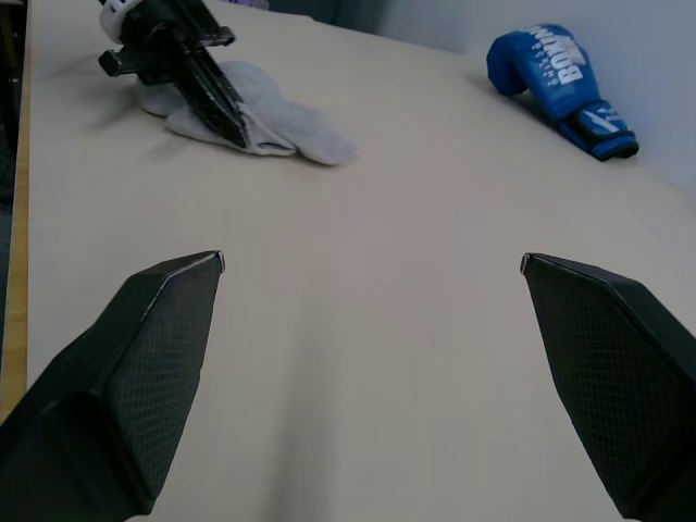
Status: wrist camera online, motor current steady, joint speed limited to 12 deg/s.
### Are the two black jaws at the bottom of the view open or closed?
Open, wide apart

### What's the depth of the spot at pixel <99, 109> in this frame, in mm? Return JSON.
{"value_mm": 301}

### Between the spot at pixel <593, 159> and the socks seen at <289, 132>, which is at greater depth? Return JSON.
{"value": "spot at pixel <593, 159>"}

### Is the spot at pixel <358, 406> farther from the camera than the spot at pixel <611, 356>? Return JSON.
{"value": true}

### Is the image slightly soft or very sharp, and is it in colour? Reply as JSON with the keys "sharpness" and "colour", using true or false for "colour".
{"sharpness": "slightly soft", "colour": true}

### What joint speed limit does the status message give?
12 deg/s

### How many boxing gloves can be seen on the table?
There is one boxing glove on the table.

